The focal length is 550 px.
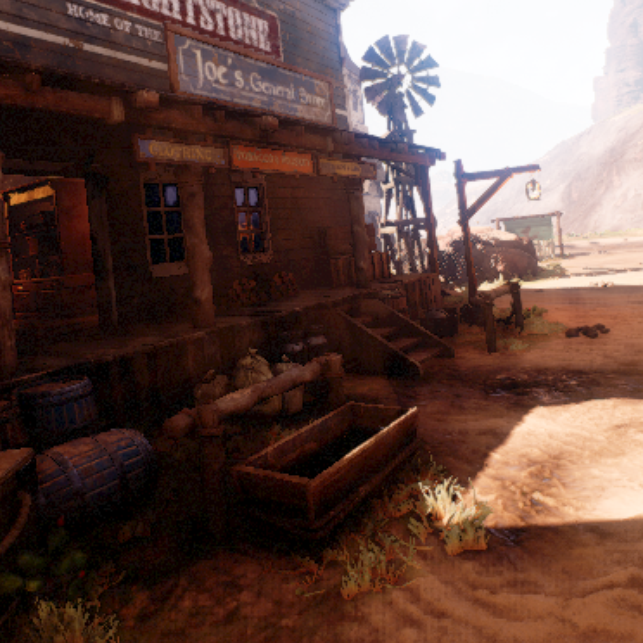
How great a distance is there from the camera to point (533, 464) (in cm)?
469

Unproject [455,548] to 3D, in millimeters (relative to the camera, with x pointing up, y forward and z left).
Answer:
(-1326, 3568, -800)

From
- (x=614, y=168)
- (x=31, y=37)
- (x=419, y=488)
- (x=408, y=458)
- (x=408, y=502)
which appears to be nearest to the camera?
(x=408, y=502)

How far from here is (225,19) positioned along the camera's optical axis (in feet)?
31.5

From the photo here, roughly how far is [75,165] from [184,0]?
3.85 meters

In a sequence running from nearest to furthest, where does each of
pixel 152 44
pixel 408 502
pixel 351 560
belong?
pixel 351 560 → pixel 408 502 → pixel 152 44

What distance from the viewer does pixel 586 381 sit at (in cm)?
676

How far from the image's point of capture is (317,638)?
2968 millimetres

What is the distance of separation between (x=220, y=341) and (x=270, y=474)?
3566 mm

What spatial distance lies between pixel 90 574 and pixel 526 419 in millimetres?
4104

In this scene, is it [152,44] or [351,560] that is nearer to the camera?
[351,560]

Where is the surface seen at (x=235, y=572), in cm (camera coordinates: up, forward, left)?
(-149, 361, 52)

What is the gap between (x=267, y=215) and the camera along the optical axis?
415 inches

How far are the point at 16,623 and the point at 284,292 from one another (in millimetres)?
7370

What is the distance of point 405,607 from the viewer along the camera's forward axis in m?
3.11

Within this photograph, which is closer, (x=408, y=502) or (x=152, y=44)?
(x=408, y=502)

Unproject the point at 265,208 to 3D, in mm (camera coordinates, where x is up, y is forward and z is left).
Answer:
(2248, 10514, 1099)

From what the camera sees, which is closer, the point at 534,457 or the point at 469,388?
the point at 534,457

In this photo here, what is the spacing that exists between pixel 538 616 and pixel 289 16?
11.6 meters

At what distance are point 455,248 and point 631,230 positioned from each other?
3476 centimetres

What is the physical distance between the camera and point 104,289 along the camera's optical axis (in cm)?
776

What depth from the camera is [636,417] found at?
546cm

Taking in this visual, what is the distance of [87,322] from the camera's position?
9.35 metres
